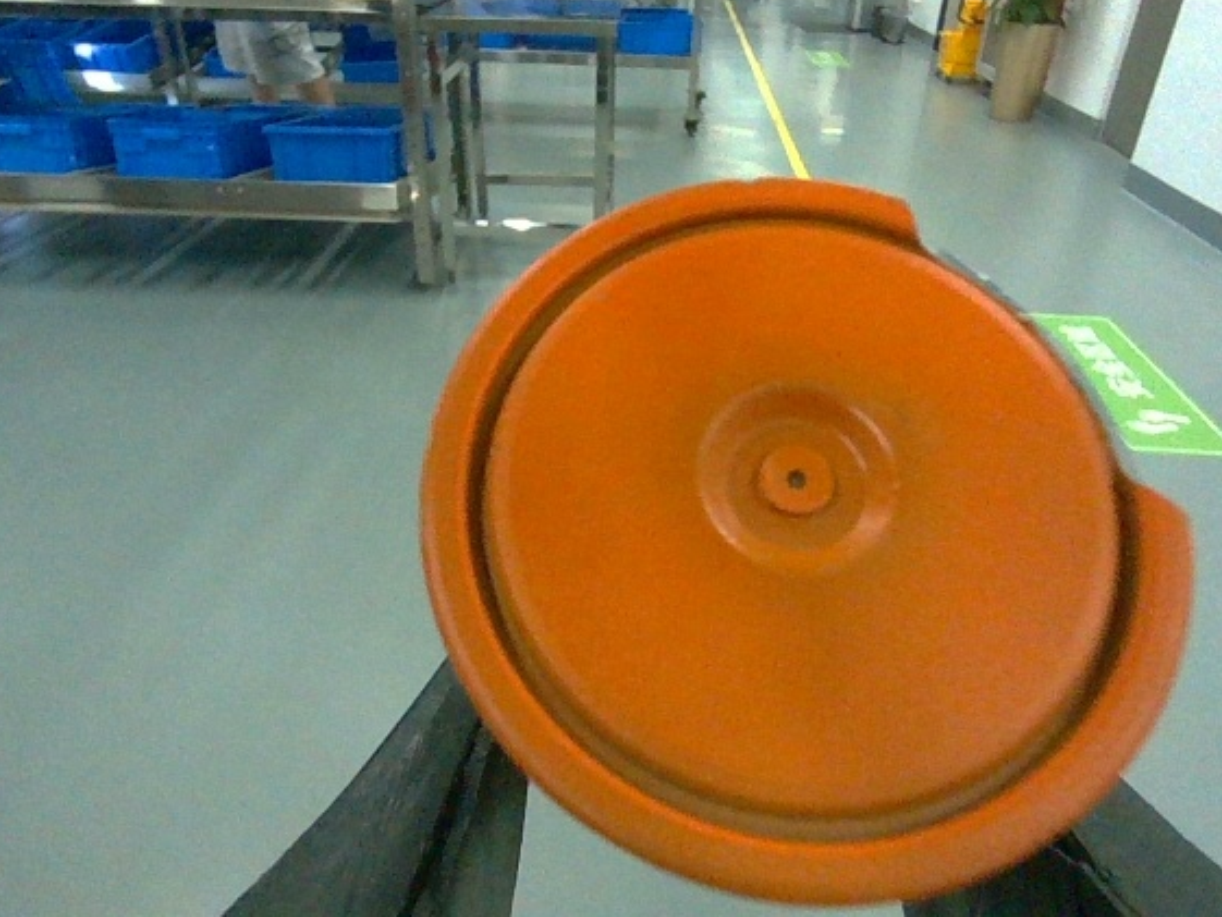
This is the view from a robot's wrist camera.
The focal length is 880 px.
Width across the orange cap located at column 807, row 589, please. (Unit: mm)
51 millimetres
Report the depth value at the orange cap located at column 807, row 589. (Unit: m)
0.068 metres
